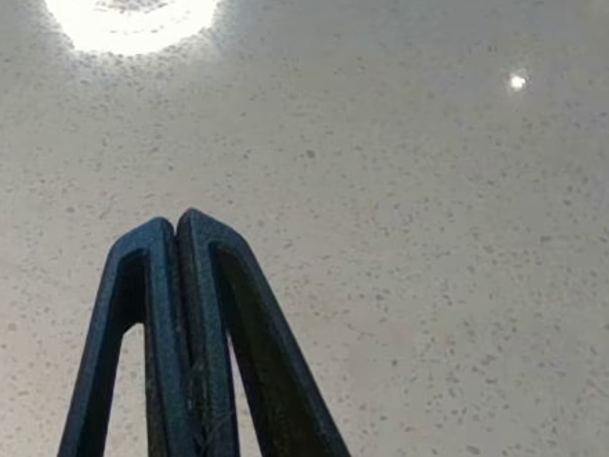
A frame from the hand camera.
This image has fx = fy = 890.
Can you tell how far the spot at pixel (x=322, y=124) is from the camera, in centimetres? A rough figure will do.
52cm.
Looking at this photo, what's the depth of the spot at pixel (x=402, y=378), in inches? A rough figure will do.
16in.
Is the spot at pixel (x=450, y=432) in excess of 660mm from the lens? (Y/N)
N.
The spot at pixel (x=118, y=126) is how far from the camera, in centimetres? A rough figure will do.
51cm.
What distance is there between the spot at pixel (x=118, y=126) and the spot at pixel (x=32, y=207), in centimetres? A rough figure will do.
8cm.
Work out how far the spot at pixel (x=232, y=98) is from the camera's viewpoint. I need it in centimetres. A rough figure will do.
53cm.
